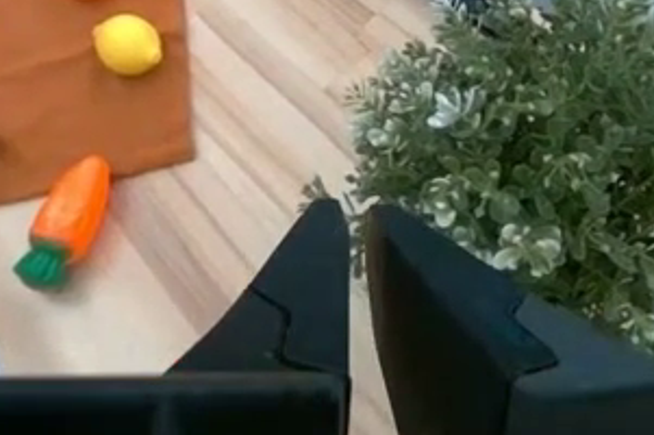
(1) If the bushy green potted plant shifted slightly right in the frame, would the horizontal distance between the bushy green potted plant and the carrot shrink?
Solution: No
(2) A person faces the camera. To push the bushy green potted plant toward the carrot, which way should they slide it, their left or right?
Solution: Right
(3) Would the right arm have the shorter reach to the lemon, if arms stood at the photo's left and right edges?
Solution: No
(4) Rejecting the object shown lower in the frame, which of the bushy green potted plant or the lemon would be chosen?
Solution: The lemon
